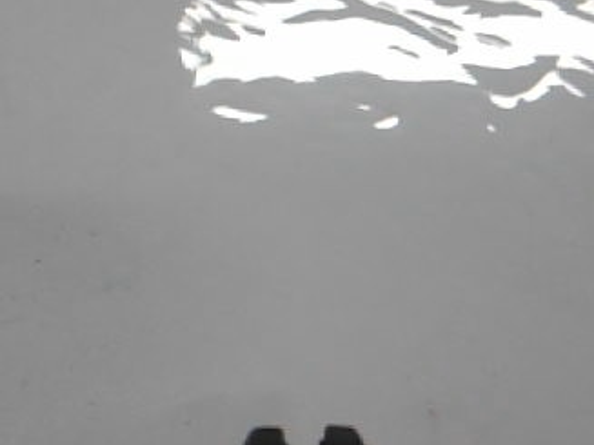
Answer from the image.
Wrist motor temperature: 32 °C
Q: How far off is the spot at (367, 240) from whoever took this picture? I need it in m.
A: ~0.184 m.
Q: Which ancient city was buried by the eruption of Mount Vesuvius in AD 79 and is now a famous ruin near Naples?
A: Pompeii
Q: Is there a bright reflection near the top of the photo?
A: Yes, there is a bright white reflection near the top.
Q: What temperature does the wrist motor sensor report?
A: The wrist motor sensor reports 32 °C.
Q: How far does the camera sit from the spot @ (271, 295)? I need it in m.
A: ~0.180 m.
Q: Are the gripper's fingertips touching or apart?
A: The fingertips are apart, with a gap between them.
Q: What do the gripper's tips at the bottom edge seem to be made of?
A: Rubber or plastic
